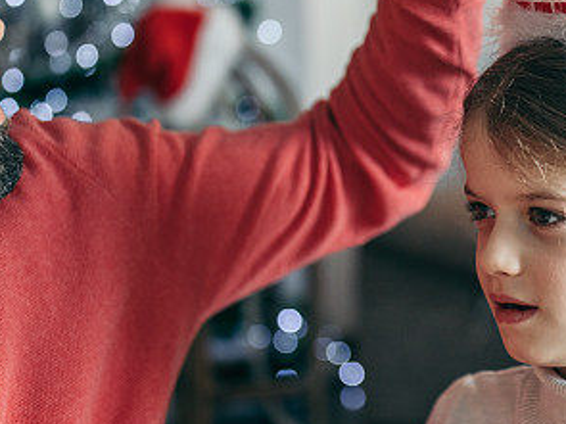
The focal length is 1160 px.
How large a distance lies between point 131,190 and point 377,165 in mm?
218

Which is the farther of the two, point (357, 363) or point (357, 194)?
point (357, 363)

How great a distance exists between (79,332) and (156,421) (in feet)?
0.37

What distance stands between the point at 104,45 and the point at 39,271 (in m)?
2.34

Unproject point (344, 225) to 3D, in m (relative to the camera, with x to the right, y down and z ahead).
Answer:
(0.06, 0.01, 1.09)

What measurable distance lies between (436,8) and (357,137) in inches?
6.4

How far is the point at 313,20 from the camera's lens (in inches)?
111

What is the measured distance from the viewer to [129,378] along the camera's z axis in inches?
40.9

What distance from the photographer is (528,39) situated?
0.81 m

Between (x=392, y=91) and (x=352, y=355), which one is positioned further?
(x=352, y=355)

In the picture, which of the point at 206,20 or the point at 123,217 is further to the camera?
the point at 206,20

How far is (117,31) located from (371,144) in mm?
2224

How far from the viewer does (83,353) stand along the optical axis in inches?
39.6

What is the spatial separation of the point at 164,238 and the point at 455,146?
0.27 metres

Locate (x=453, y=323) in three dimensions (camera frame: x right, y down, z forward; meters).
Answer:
(0.35, 0.23, 2.37)

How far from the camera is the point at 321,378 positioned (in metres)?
2.86

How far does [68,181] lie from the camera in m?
1.06

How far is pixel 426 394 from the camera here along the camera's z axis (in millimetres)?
2444

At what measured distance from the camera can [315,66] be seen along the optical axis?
9.16 ft

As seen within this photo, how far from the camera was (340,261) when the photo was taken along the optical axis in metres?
3.07

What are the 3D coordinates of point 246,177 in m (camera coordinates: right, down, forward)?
(-0.03, -0.03, 1.07)
